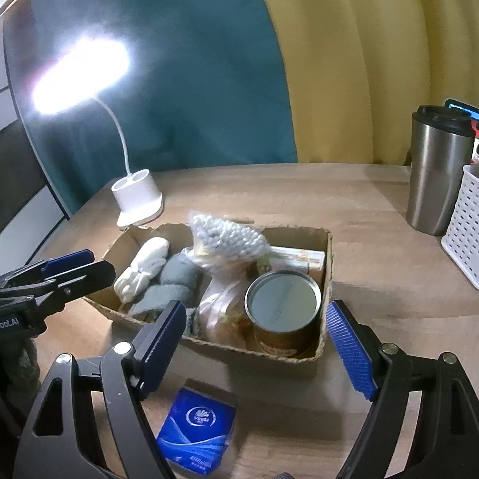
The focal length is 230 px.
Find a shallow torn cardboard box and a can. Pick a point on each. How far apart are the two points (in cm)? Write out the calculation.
Shallow torn cardboard box: pixel (327, 254), depth ≈ 18.7 cm
Can: pixel (283, 313), depth ≈ 15.2 cm
Gap across the image ≈ 5.7 cm
Depth gap = 18.7 - 15.2 = 3.5 cm
Straight-line distance = √(gap across the image² + depth gap²) = √(5.7² + 3.5²) = 6.7 cm
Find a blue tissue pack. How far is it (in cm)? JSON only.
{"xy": [195, 431], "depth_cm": 13.1}
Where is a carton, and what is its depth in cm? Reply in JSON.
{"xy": [298, 260], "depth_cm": 20.2}
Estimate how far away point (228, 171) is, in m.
0.49
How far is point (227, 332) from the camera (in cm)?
17.6
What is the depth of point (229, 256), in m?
0.20
